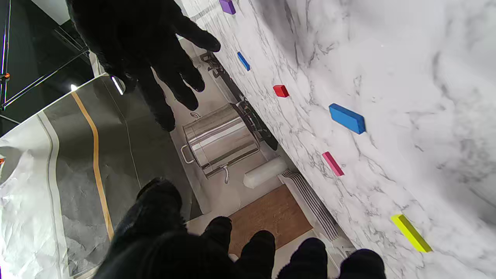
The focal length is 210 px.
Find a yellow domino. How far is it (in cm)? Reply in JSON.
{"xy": [400, 220], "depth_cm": 23.6}
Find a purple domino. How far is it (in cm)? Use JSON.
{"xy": [228, 11], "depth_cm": 38.0}
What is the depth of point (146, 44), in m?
0.219
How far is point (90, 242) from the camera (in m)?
0.715
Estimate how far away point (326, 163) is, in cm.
38.8
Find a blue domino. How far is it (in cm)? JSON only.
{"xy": [350, 119], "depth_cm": 21.0}
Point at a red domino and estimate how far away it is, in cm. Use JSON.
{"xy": [328, 157], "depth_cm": 34.0}
